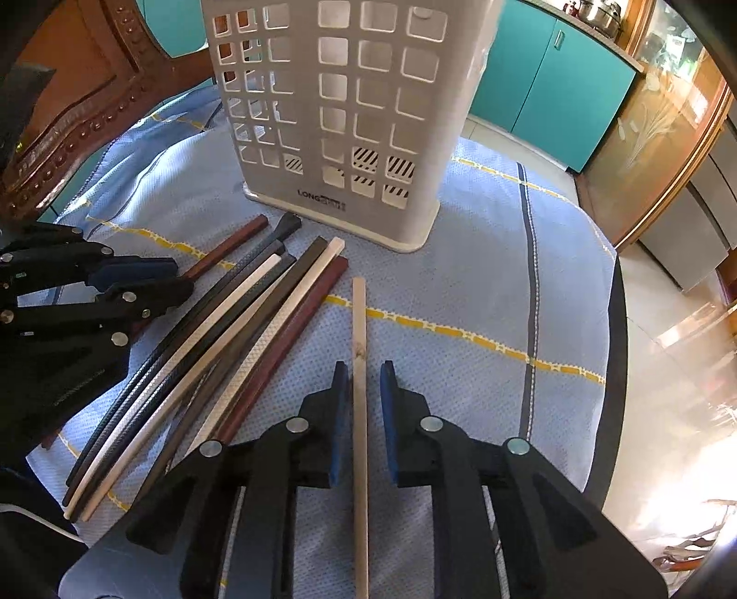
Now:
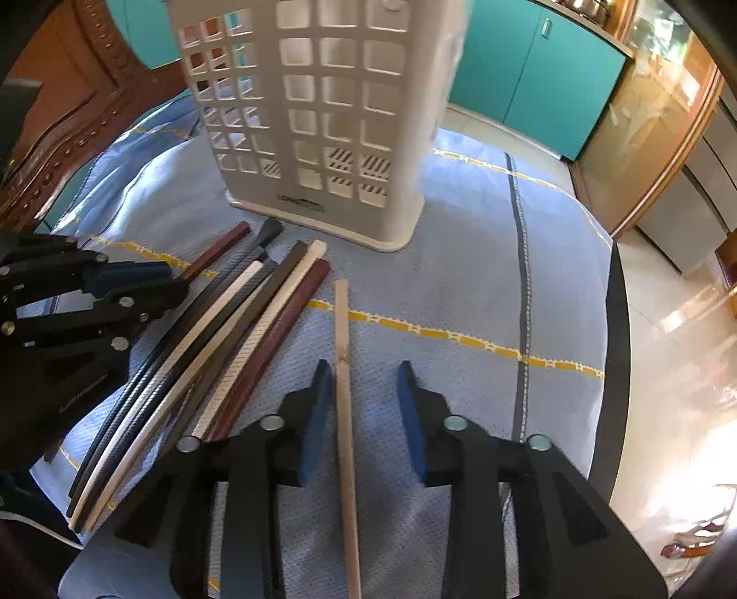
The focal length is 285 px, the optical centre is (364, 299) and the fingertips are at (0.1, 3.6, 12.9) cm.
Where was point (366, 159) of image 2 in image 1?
[392, 161]
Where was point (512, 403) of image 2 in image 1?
[520, 404]
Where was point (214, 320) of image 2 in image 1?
[228, 313]
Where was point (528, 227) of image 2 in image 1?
[537, 236]
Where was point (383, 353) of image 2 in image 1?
[399, 350]
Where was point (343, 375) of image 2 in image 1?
[359, 370]
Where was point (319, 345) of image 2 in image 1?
[336, 340]
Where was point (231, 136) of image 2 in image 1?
[254, 128]
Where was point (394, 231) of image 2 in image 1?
[411, 233]
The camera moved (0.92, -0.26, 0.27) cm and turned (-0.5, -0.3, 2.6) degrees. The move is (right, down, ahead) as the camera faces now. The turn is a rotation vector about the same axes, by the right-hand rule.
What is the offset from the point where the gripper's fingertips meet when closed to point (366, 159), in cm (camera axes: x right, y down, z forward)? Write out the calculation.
Match in image 1: (392, 161)
Lens distortion: too large to triangulate
Depth ~ 11.6 cm
Right of the camera ~ 0.1 cm
Down from the camera ~ -6.2 cm
From the fingertips = (right, down, depth) - fingertips = (0.1, -6.2, 11.6) - (0.1, 3.6, 12.9) = (0.0, -9.8, -1.3) cm
Would closing now pinch that exact spot? no
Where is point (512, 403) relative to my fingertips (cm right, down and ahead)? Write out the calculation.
Match in image 1: (520, 404)
Lens distortion: too large to triangulate
Depth ~ 11.9 cm
Right of the camera ~ 7.3 cm
Down from the camera ~ 5.1 cm
From the fingertips = (right, down, depth) - fingertips = (7.3, 5.1, 11.9) - (0.1, 3.6, 12.9) = (7.2, 1.5, -1.0) cm
Would closing now pinch that exact spot? no
